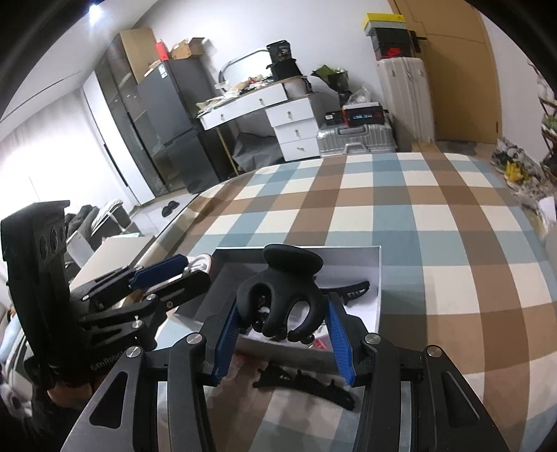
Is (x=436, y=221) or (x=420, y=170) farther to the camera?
(x=420, y=170)

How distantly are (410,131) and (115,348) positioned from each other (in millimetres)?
1582

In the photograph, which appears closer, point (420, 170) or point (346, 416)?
point (346, 416)

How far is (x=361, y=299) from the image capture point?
0.672 ft

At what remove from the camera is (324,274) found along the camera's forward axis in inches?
8.54

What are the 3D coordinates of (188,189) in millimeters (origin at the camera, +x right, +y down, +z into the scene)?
(-1069, -583, 2177)

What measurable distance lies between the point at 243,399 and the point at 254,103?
1677 mm

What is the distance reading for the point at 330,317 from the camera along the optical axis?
102 mm

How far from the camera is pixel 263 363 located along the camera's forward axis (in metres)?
0.186

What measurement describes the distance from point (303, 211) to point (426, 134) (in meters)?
1.329

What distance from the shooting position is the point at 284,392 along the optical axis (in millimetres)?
159

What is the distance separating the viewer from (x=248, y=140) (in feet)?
6.245

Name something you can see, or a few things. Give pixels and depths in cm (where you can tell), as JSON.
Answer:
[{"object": "black toothed clip", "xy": [306, 382], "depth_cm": 15.3}, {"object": "box", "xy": [379, 278]}, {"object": "badge", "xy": [200, 262], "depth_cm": 18.3}]

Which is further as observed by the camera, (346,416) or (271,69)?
(271,69)

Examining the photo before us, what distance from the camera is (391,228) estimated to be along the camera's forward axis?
272 mm

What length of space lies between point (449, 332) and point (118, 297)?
305 mm

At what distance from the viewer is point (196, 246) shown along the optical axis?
398 millimetres

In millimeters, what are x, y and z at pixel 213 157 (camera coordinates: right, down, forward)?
(-678, -803, 1856)
